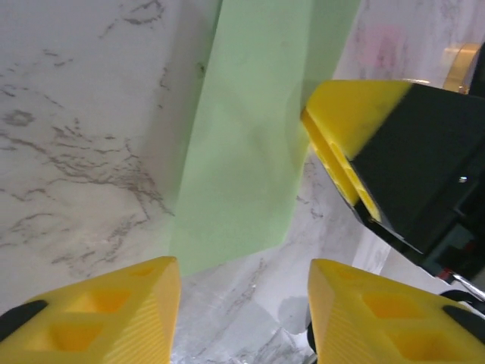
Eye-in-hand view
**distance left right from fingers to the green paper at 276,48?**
right 0.013 m

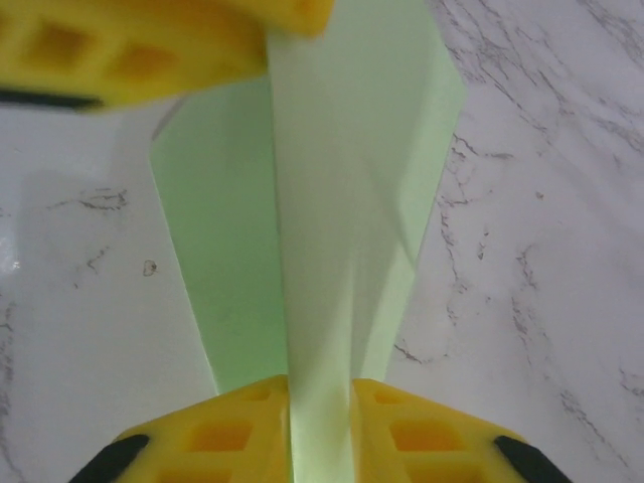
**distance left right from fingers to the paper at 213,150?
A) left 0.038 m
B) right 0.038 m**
A) left 0.038 m

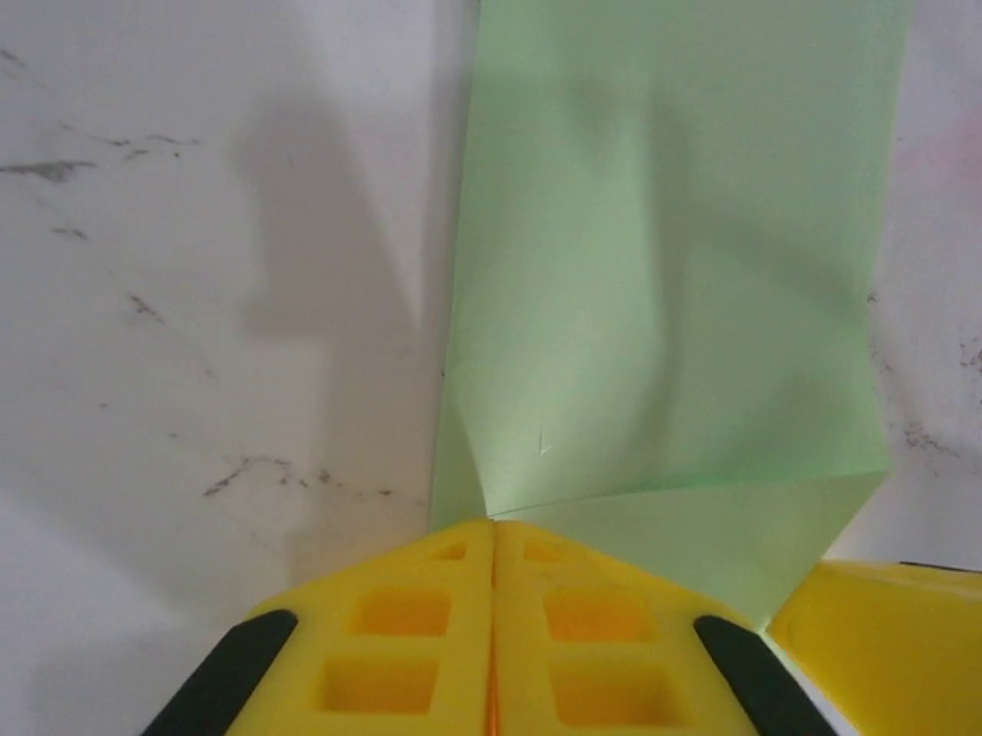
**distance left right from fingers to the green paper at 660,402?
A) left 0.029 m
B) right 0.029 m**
B) right 0.029 m

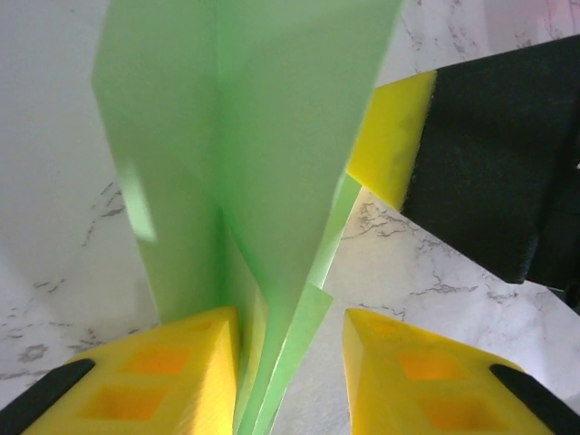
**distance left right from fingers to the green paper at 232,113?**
left 0.018 m

